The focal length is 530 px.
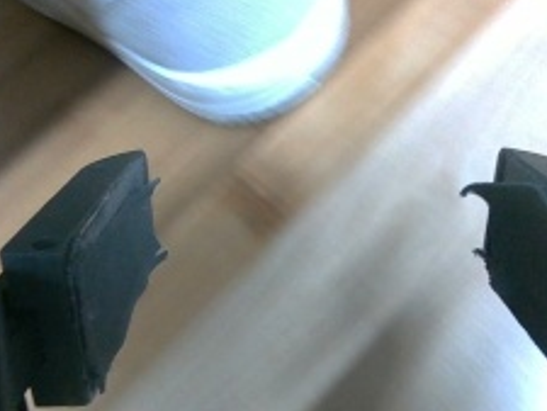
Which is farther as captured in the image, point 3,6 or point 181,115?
point 3,6

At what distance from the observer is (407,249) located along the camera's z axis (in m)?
0.139

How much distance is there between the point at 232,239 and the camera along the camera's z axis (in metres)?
0.146

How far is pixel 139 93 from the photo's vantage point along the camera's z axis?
0.570ft

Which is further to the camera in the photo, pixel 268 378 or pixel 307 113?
pixel 307 113

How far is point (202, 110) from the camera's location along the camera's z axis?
0.156 meters

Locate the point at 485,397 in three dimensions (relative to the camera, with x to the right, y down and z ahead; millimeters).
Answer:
(50, 45, 123)

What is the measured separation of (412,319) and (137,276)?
0.231ft

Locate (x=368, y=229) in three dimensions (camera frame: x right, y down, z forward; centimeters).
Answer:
(2.6, 0.7, 14.2)

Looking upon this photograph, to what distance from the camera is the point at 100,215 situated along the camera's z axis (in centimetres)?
8.4

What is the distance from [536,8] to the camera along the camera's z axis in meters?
0.161

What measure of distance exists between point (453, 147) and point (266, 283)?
0.065m

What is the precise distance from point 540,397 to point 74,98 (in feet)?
0.536

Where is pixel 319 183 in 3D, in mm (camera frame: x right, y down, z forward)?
(13, -6, 149)

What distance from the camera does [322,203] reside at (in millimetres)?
147

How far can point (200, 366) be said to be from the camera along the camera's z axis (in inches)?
5.31

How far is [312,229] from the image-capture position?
144 millimetres

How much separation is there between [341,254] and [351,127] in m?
0.038

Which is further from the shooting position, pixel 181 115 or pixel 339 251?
pixel 181 115

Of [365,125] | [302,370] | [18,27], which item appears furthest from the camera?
[18,27]

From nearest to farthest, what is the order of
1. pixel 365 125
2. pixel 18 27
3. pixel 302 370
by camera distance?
1. pixel 302 370
2. pixel 365 125
3. pixel 18 27

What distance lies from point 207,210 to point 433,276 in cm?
6.4

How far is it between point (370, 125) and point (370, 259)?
4.0 centimetres
